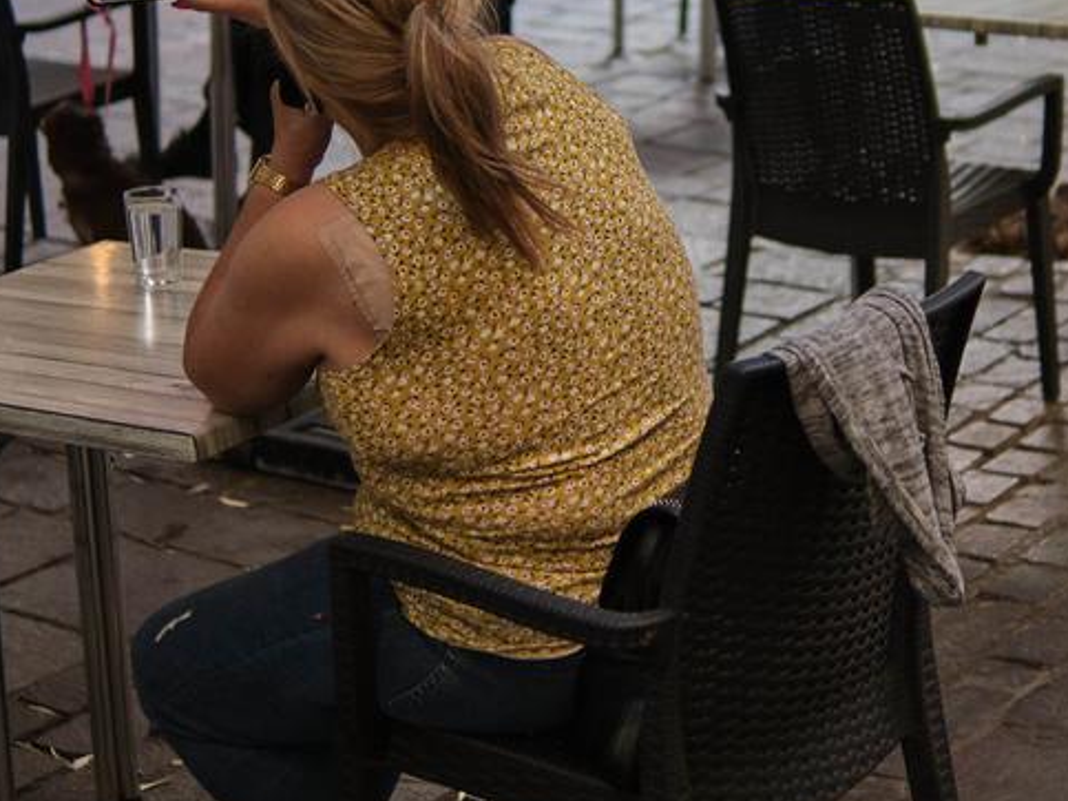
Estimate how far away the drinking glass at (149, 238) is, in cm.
386.5
